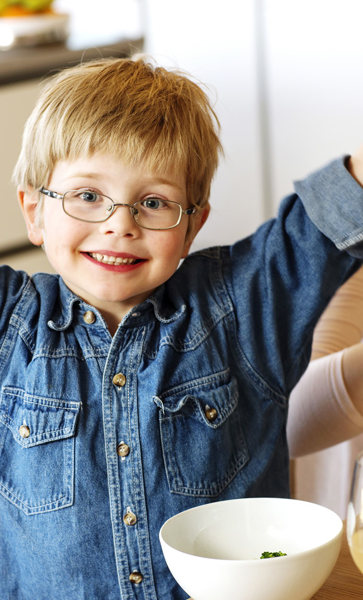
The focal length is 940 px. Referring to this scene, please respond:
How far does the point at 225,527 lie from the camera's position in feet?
2.85

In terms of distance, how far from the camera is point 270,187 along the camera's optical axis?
3341 mm

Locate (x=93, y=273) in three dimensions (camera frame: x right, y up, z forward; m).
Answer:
(-0.10, 0.03, 1.03)

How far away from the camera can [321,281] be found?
1083 mm

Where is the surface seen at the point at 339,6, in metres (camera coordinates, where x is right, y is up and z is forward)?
(0.50, 0.93, 3.01)

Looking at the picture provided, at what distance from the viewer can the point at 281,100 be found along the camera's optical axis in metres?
3.22

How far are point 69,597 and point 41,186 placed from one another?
457 millimetres

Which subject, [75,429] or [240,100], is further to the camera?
[240,100]

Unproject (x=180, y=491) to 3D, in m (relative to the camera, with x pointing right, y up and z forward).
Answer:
(0.00, -0.21, 1.02)

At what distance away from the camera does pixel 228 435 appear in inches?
41.3

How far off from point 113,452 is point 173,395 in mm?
89

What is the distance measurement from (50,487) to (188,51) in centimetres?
266

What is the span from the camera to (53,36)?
3.23 meters

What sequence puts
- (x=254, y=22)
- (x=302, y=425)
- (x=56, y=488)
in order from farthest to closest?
(x=254, y=22) → (x=302, y=425) → (x=56, y=488)

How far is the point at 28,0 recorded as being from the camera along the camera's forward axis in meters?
3.20

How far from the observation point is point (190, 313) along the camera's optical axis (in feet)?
3.54

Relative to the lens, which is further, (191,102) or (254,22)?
(254,22)

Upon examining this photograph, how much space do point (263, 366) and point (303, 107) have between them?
2219 mm

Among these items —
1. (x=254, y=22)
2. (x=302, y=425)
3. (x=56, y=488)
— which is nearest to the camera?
(x=56, y=488)

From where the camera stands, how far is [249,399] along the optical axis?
1.08 metres

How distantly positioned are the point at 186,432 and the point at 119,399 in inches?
3.2

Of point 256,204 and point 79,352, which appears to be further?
point 256,204

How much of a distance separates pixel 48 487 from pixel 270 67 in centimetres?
248
